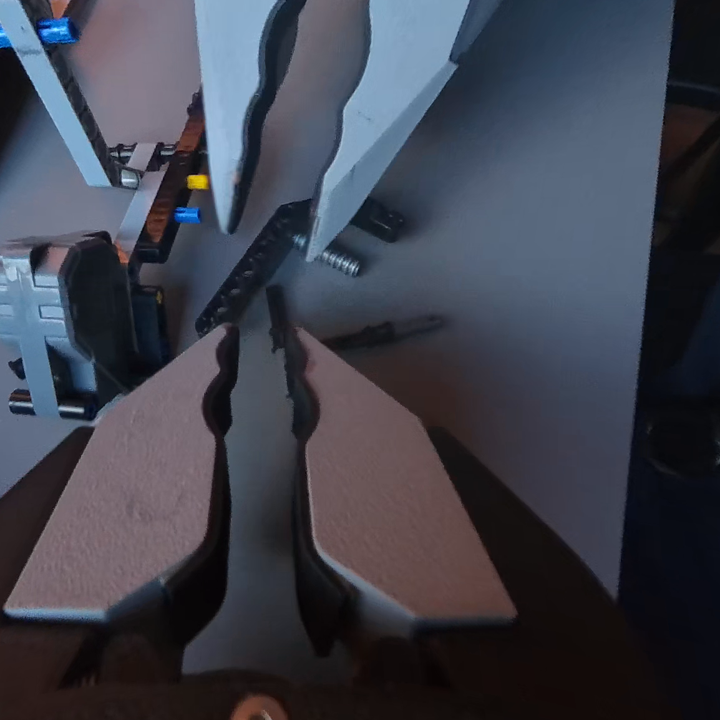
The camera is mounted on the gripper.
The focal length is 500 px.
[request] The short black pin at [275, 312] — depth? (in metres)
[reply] The depth is 0.169 metres.
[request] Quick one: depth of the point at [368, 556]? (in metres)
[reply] It's roughly 0.072 metres from the lens.
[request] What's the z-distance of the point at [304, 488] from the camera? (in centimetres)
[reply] The point at [304, 488] sits about 8.2 centimetres away.
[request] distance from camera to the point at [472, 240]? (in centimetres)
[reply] Depth: 19.3 centimetres.
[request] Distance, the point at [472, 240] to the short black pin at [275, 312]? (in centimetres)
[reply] Estimated: 7.6 centimetres.
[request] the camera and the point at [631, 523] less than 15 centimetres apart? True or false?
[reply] False
